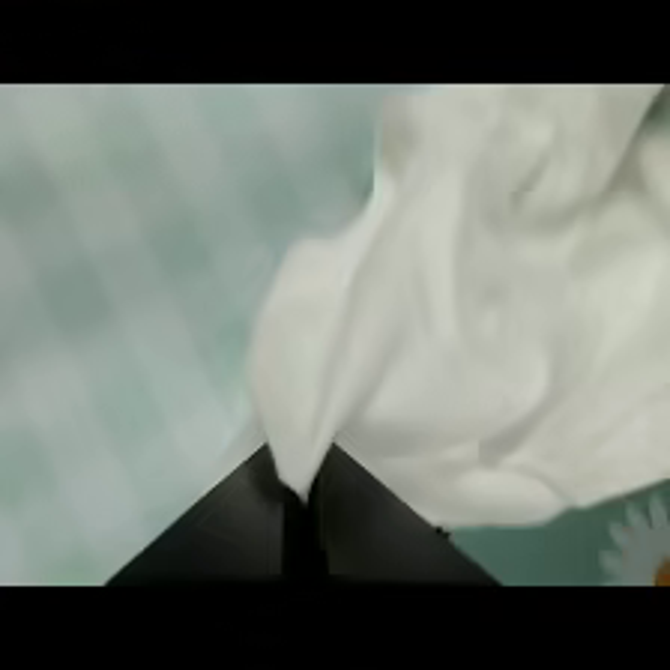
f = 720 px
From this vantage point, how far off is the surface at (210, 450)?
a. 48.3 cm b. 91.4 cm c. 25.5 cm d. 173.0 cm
a.
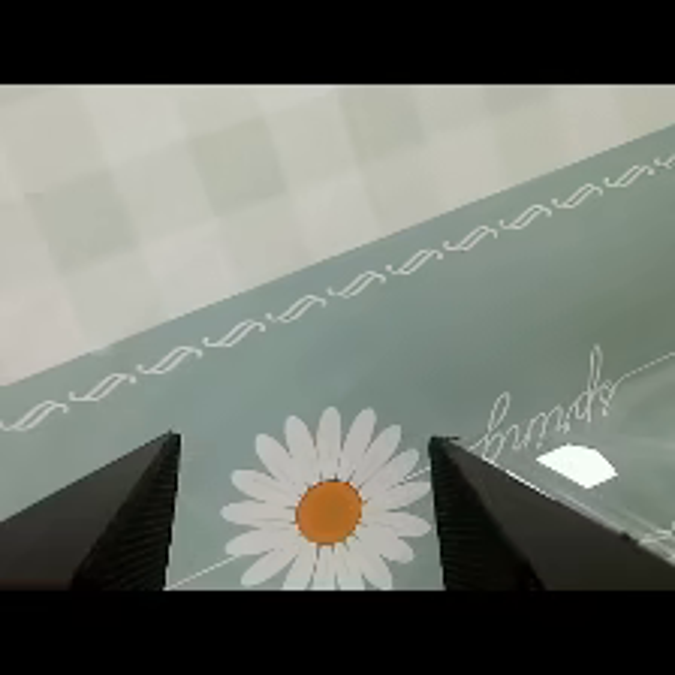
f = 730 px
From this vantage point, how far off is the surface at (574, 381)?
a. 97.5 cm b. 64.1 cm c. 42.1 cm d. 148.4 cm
c.
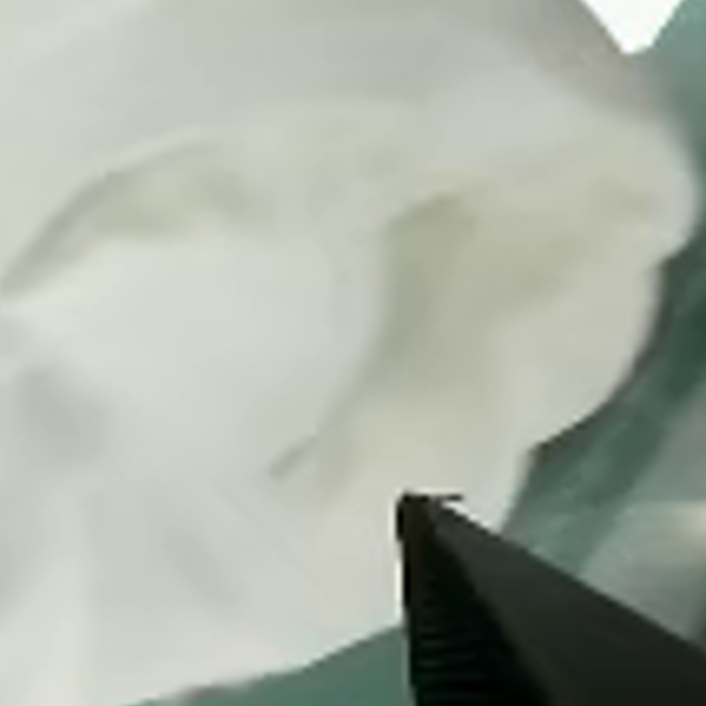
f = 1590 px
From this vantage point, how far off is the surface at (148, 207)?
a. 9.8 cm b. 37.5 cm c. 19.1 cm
b.
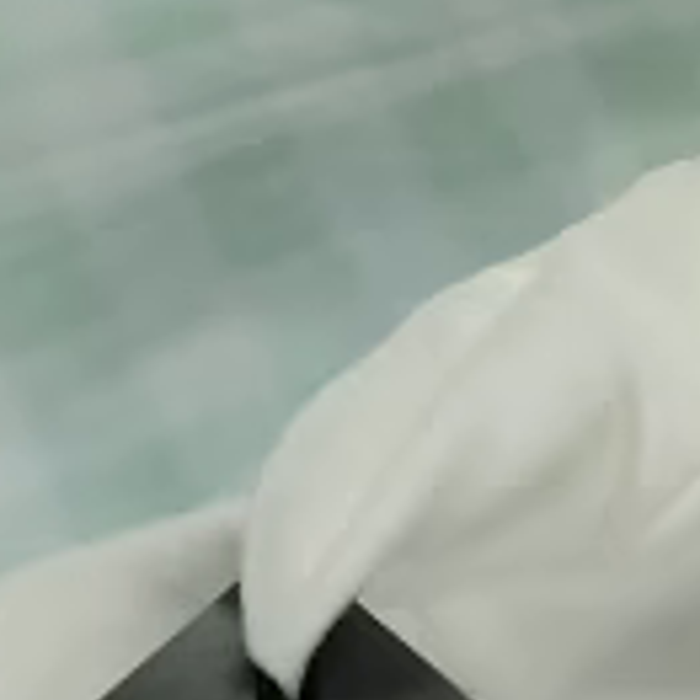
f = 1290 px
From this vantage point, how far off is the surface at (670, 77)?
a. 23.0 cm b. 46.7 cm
b.
